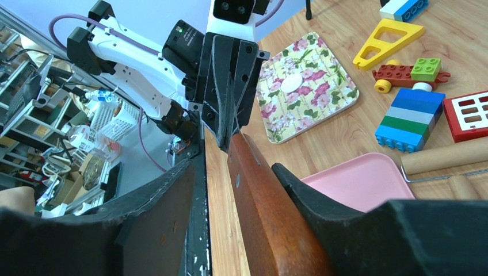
Prompt: If a crop mistakenly cut the part of the pink tray at (363, 182) out of the photo, which half was kept, right or left?
Response: left

Prompt: Does hugging the right side of the frame give more or less clearance from the pink tray at (363, 182) than hugging the left side?
Response: less

